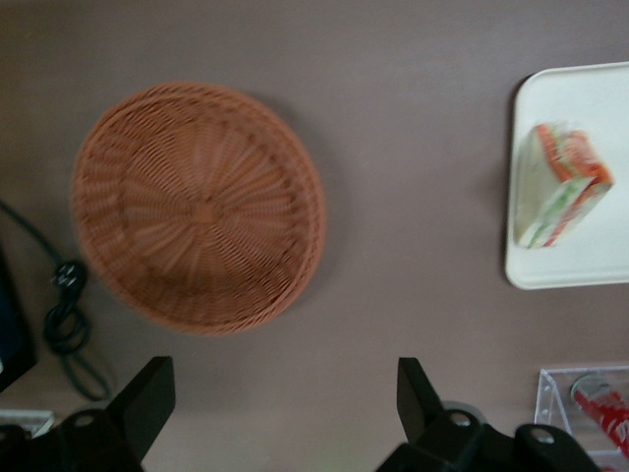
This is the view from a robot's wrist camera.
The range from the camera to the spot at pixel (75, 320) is 537 mm.
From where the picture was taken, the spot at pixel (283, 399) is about 567 mm away.
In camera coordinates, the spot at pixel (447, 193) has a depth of 476 mm.
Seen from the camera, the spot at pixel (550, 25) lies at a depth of 422 mm.
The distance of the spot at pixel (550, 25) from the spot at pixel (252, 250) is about 431 mm.
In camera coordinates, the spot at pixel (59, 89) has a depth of 455 mm.
